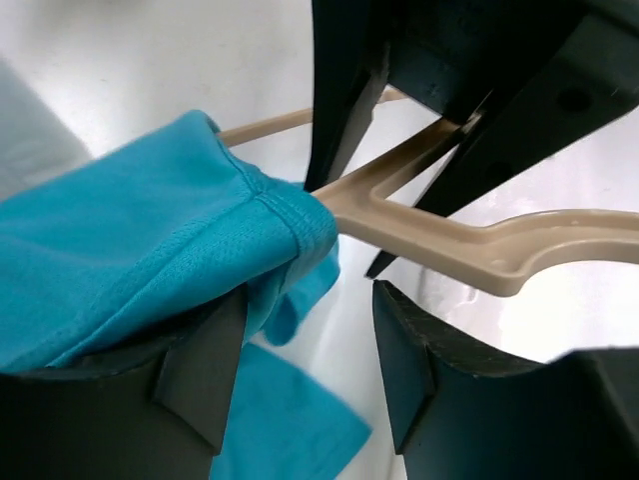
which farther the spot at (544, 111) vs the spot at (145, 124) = the spot at (145, 124)
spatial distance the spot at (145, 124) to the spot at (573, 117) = 374 millimetres
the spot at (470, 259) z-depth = 100 millimetres
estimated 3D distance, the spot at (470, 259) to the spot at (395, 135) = 343 millimetres
